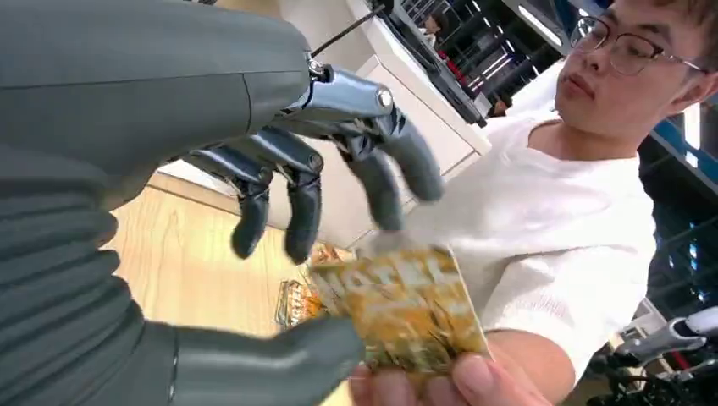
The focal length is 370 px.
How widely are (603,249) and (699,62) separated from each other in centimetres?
24.3

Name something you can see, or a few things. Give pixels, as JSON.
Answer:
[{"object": "card", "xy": [399, 309]}]

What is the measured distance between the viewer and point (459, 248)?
0.592 meters

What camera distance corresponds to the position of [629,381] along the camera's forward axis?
1.630m

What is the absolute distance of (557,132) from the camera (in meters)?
0.570

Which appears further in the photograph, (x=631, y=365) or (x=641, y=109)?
(x=631, y=365)

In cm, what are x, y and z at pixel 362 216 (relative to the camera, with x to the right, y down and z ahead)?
(0.6, 1.4, 46.4)

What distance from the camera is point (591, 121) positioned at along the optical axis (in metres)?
0.504

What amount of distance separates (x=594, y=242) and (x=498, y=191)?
150 millimetres

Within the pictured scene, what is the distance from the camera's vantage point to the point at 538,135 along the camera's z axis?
0.596 meters

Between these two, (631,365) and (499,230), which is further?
(631,365)

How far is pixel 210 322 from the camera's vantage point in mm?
313

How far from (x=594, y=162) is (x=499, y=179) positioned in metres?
0.133

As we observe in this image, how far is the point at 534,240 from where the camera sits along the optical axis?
1.734 feet

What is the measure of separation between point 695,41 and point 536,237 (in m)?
0.288

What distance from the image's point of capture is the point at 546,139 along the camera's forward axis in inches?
22.86

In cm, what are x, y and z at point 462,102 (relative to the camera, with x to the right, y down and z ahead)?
(11.1, -10.9, 38.9)
